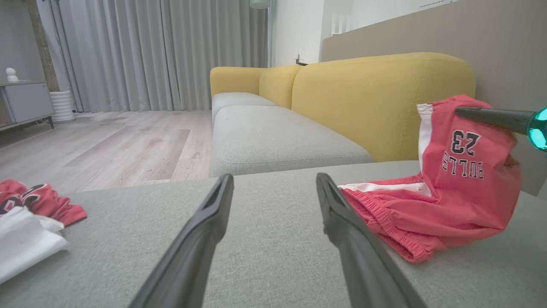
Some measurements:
Work out how far the surface at [110, 88] is from the backrest seen at [376, 98].
Options: 1.6 metres | 5.9 metres | 3.8 metres | 2.4 metres
3.8 metres
Work out how far the surface at [82, 20] is from the surface at [289, 45].
Options: 1.5 metres | 5.7 metres | 2.9 metres
2.9 metres
Work out how far the surface at [219, 32] is from the surface at [269, 22].
Options: 0.1 metres | 0.4 metres | 0.8 metres | 0.2 metres
0.8 metres
Work out how far the surface at [134, 56] is from the surface at [44, 55].
Options: 4.5 metres | 0.5 metres | 2.2 metres | 1.1 metres
1.1 metres
